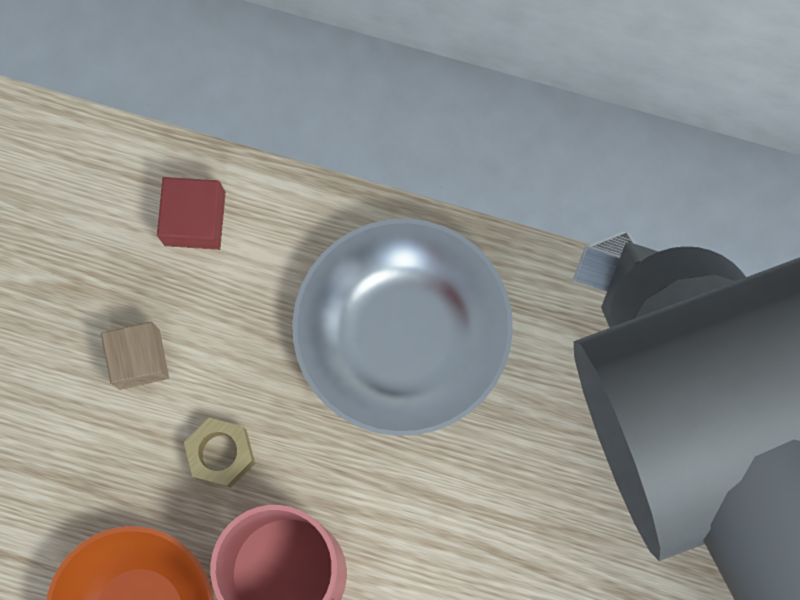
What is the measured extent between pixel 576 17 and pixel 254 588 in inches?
33.14

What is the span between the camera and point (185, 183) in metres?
1.184

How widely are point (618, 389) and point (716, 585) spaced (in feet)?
1.624

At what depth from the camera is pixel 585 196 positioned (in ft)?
6.682

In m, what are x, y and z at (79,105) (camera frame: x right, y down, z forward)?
(-0.212, -0.129, 1.231)

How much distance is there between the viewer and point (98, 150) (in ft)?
4.020

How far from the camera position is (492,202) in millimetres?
2039

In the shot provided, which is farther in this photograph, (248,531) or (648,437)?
(248,531)

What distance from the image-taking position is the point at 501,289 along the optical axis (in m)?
1.165

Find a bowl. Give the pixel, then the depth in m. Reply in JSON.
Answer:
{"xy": [402, 327], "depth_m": 1.193}

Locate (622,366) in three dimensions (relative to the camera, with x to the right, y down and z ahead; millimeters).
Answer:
(84, 25, 706)

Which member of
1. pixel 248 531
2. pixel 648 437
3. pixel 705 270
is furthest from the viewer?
pixel 248 531

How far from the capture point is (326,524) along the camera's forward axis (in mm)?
1176

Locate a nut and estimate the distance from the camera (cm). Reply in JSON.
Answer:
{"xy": [202, 439], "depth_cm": 116.8}

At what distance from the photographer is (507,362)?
1.190m

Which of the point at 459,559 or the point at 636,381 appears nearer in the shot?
the point at 636,381

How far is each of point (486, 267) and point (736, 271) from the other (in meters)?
0.353

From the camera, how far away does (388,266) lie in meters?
1.196

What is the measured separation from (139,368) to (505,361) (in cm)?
22.9
